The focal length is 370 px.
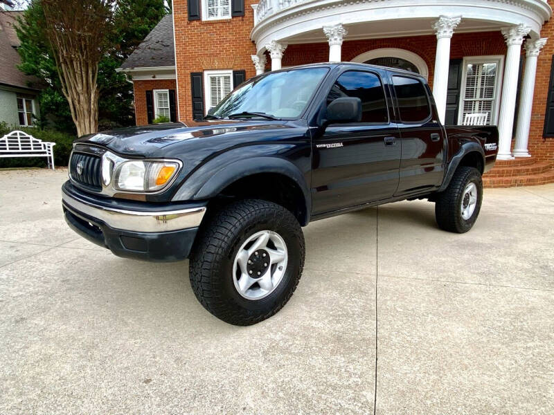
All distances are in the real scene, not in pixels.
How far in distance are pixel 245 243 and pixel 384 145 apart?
1.79 m

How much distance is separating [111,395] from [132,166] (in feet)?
4.01

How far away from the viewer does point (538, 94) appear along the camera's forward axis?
10305 mm

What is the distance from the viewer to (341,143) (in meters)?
3.02

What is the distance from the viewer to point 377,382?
1949mm

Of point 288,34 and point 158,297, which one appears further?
point 288,34

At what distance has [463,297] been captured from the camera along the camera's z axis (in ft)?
9.52

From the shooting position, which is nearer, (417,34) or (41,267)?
(41,267)

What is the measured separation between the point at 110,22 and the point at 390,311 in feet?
50.5

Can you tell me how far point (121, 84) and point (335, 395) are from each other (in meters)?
22.1

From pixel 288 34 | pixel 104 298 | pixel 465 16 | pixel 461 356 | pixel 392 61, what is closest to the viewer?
pixel 461 356

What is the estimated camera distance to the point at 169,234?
208cm

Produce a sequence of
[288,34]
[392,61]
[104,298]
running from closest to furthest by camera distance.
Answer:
[104,298] < [288,34] < [392,61]

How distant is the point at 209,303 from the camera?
224 centimetres

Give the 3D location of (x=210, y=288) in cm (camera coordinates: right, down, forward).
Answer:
(-39, 48, 219)

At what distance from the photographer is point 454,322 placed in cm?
252

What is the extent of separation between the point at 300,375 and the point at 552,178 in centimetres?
1017

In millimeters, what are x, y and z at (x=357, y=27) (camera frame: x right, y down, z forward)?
(2125, -4751, 9766)

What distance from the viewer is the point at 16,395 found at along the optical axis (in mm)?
1854

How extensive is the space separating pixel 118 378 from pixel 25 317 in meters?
1.14

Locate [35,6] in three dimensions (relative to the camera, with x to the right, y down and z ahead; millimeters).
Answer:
(-9254, -7714, 14219)

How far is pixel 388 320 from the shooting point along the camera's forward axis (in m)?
2.56

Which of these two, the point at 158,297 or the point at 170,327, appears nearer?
the point at 170,327
